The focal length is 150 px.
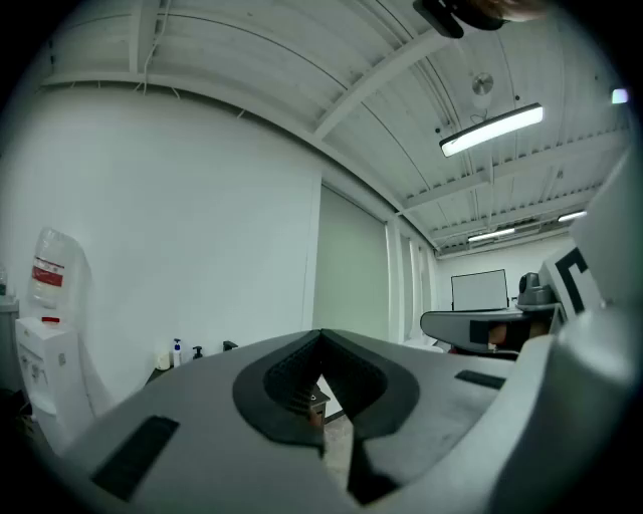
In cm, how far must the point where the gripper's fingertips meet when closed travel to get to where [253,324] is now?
93.1

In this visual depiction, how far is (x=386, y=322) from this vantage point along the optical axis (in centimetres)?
206.9

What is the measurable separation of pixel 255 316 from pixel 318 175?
1.455m

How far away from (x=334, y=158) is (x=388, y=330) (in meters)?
2.481

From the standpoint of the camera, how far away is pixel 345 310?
157.7 centimetres

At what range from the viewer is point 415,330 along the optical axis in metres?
2.557

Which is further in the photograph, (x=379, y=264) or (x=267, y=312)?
(x=379, y=264)

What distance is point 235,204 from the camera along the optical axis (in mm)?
915

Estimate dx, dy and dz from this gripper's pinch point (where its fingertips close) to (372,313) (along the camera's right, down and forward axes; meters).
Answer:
(0.659, 0.702, 1.772)

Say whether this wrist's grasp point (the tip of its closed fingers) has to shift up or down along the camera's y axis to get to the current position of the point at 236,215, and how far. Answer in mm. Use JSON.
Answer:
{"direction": "up", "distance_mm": 330}

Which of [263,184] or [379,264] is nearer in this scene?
[263,184]

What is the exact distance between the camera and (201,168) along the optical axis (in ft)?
2.571

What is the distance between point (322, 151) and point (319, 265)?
1309 millimetres

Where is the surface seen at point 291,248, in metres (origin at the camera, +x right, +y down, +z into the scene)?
(-0.227, -0.064, 1.131)

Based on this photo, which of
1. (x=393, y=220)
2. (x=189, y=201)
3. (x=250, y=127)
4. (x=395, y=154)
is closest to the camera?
(x=189, y=201)

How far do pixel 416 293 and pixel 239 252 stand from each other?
10.650 ft

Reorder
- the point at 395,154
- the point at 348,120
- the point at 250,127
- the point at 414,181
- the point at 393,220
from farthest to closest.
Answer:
the point at 393,220 > the point at 414,181 > the point at 395,154 > the point at 348,120 > the point at 250,127

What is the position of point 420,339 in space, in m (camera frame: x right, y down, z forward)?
(1.960, 1.656, 2.482)

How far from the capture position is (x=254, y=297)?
35.06 inches

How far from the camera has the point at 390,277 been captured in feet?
7.633

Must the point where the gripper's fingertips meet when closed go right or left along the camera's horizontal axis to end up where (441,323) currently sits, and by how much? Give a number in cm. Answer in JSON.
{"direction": "right", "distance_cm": 11.0}

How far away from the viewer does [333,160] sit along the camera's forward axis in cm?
169.5

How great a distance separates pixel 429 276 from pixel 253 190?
424.3 cm

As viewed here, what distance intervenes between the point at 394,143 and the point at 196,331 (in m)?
2.504

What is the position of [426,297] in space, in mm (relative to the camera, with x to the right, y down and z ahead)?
(2634, 1031, 3310)

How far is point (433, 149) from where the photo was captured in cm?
140.4

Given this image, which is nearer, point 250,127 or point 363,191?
point 250,127
